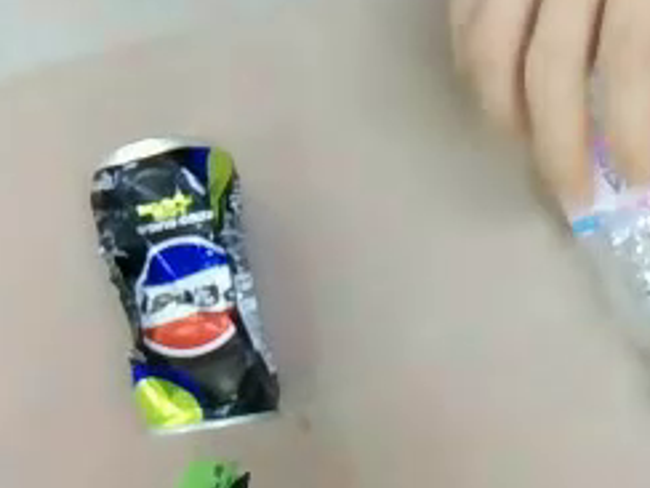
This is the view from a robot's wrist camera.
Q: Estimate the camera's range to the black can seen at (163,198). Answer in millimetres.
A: 345 mm.
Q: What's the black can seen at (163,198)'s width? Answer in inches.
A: 1.9 in.
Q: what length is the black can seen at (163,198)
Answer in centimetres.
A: 10.7 cm.
